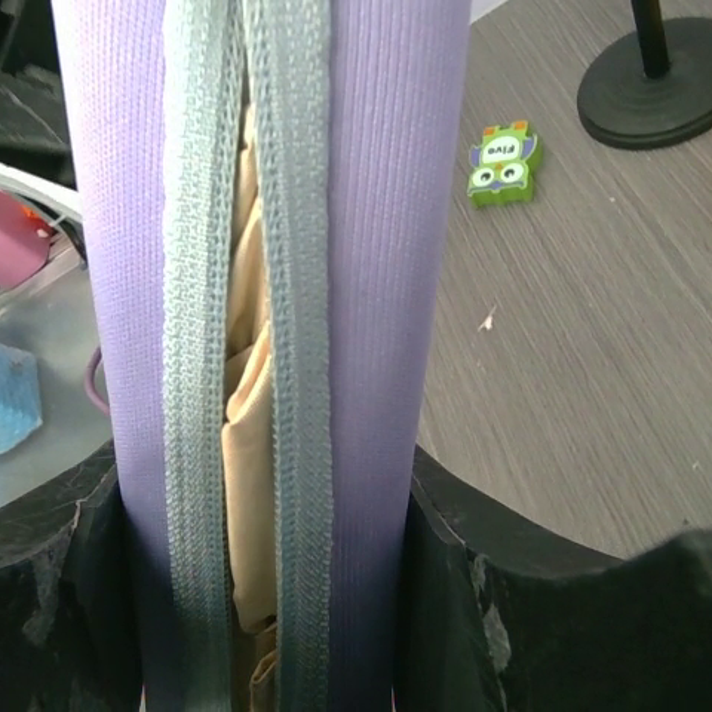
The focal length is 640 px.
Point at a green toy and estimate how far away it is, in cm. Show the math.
Location: (506, 156)
Opposite edges: (472, 164), (539, 164)
Span in the image = 539 − 472 = 67 px
Physical span ≈ 5.2 cm
Distance = focal length × physical span / span in the image = 640 × 5.2 / 67 = 49.7 cm
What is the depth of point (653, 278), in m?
0.43
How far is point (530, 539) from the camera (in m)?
0.08
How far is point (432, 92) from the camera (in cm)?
6.7
